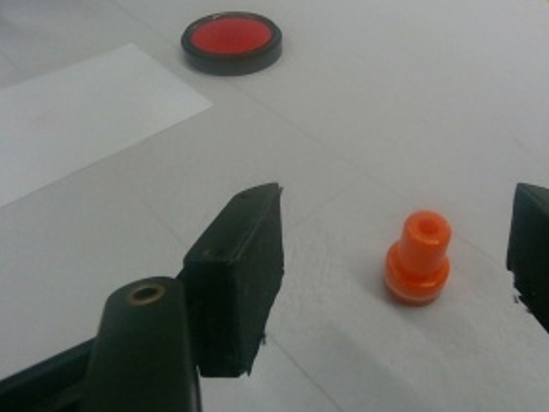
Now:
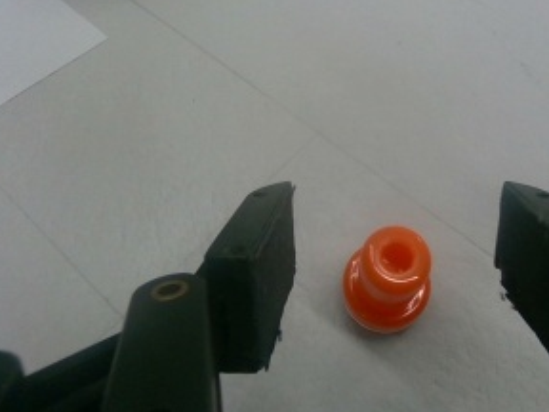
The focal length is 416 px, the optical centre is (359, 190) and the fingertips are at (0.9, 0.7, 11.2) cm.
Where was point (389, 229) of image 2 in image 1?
[421, 211]
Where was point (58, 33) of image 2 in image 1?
[178, 101]
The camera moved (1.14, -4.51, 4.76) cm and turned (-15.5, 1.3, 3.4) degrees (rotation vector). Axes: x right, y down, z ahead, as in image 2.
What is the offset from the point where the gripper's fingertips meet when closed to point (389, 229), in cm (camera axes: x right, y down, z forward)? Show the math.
In image 1: (421, 211)
Lens distortion: small
Without the rotation = (421, 211) rotated by (15.5, -1.3, -3.4) degrees = (410, 94)
Disparity in y = 94 − 229 = -135 px
Pixels from centre = 94 − 190 = -96 px
Depth = (focal length × move down − pixels from centre × move ahead) ÷ disparity = (416 × (-4.51) − (-96) × 4.76) ÷ (-135) = (-1876.16 − (-456.96)) ÷ (-135) = -1419.2 ÷ (-135) = 10.5 cm
Right of the camera = (x − centre x) × depth ÷ focal length = (389 − 359) × 10.5 ÷ 416 = 0.8 cm
Down from the camera = (y − centre y) × depth ÷ focal length = (229 − 190) × 10.5 ÷ 416 = 1.0 cm
Offset = (right, down, depth) − fingertips = (0.8, 1.0, 10.5) − (0.9, 0.7, 11.2) = (-0.1, 0.3, -0.7) cm
If I closed now, would that point be between the fingertips? yes
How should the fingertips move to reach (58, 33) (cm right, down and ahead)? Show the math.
In image 1: (178, 101)
Lens distortion: small
Without the rotation = (178, 101) rotated by (15.5, -1.3, -3.4) degrees = (139, -16)
Disparity in x = 139 − 58 = 81 px
Pixels from centre = 139 − 359 = -220 px
Depth = (focal length × move right − pixels from centre × move ahead) ÷ disparity = (416 × 1.14 − (-220) × 4.76) ÷ 81 = (474.24 − (-1047.2)) ÷ 81 = 1521.44 ÷ 81 = 18.8 cm
Right of the camera ≈ -13.8 cm
Down from the camera ≈ -7.2 cm
Offset = (right, down, depth) − fingertips = (-13.8, -7.2, 18.8) − (0.9, 0.7, 11.2) = (-14.7, -7.9, 7.6) cm
If I closed now, would that point be between the fingertips? no
